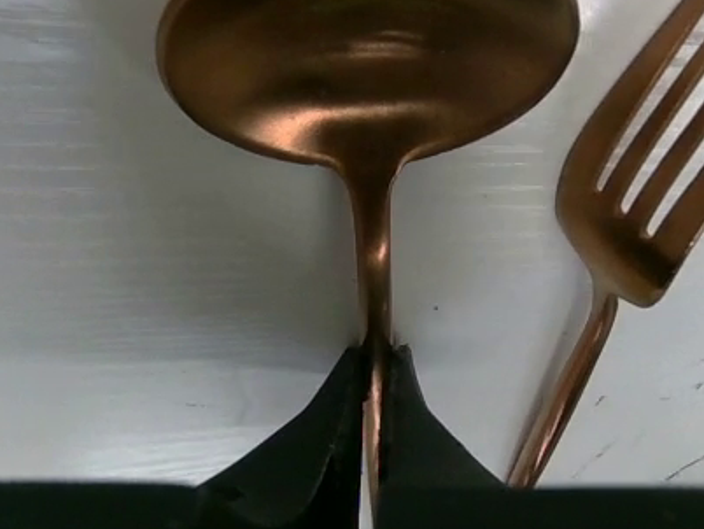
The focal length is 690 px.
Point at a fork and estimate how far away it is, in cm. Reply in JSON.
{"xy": [634, 258], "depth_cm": 11.8}
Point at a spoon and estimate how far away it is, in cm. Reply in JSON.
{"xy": [358, 42], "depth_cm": 8.9}
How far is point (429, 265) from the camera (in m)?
0.132
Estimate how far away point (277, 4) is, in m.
0.084
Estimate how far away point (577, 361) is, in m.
0.165
